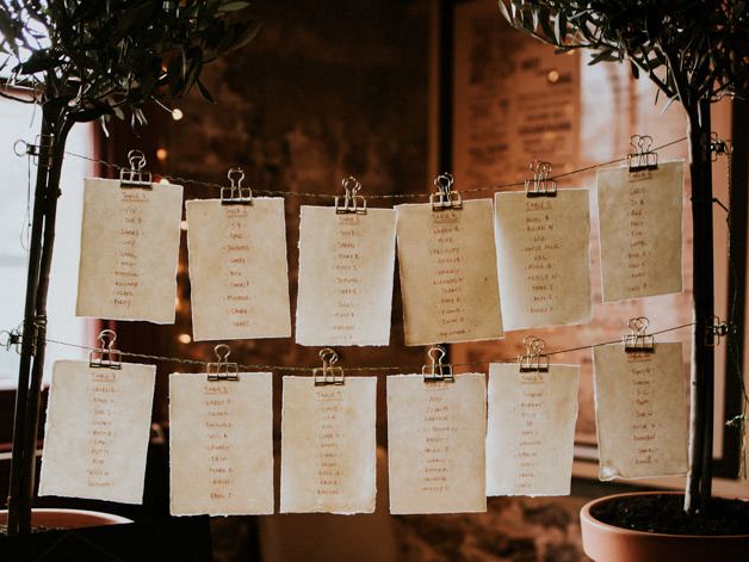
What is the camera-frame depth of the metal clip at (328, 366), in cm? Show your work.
Edge pixels: (328, 347), (328, 386)
Real size across the view ≈ 5.2 cm
Size in the image = 386 − 347 = 39 px
Focal length ≈ 990 px
Distance from the camera = focal length × real size / size in the image = 990 × 5.2 / 39 = 132.0 cm
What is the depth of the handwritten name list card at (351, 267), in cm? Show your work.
Edge pixels: (332, 206), (332, 346)
Real size across the view ≈ 19.2 cm
Size in the image = 346 − 206 = 140 px
Distance from the camera = focal length × real size / size in the image = 990 × 19.2 / 140 = 135.8 cm
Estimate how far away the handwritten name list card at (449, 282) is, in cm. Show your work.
Edge pixels: (429, 203), (441, 344)
Real size across the view ≈ 19.4 cm
Size in the image = √((441 − 429)² + (344 − 203)²) = 142 px
Distance from the camera = focal length × real size / size in the image = 990 × 19.4 / 142 = 135.3 cm
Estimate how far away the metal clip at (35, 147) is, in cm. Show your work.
Edge pixels: (11, 148), (52, 148)
Real size across the view ≈ 5.0 cm
Size in the image = 52 − 11 = 41 px
Distance from the camera = focal length × real size / size in the image = 990 × 5.0 / 41 = 120.7 cm
